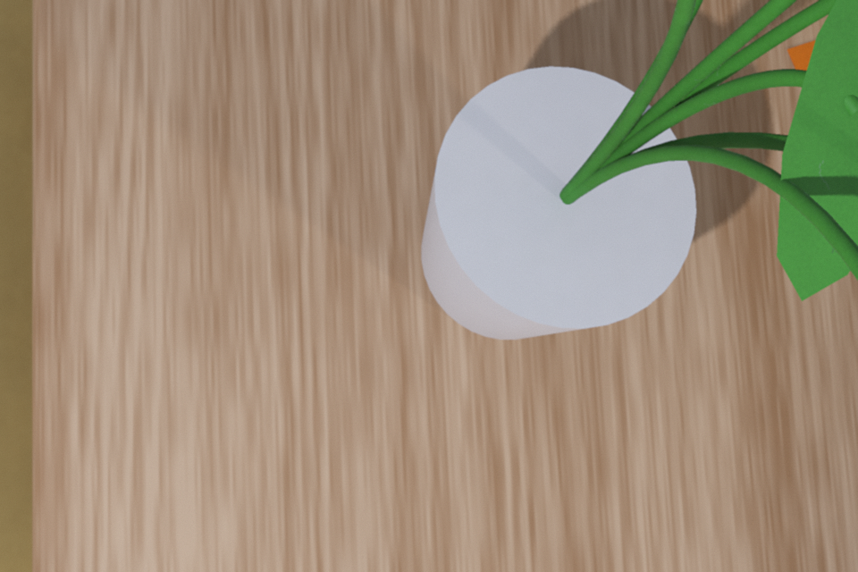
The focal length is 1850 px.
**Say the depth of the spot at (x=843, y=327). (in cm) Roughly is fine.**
about 64 cm

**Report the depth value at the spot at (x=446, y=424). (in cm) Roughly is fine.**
about 60 cm

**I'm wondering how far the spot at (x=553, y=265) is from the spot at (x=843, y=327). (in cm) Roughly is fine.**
about 15 cm

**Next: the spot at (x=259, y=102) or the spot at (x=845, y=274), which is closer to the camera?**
the spot at (x=845, y=274)

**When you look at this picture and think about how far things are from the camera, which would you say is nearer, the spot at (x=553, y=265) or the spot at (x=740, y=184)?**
the spot at (x=553, y=265)

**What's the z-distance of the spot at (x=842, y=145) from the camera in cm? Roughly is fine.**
about 40 cm

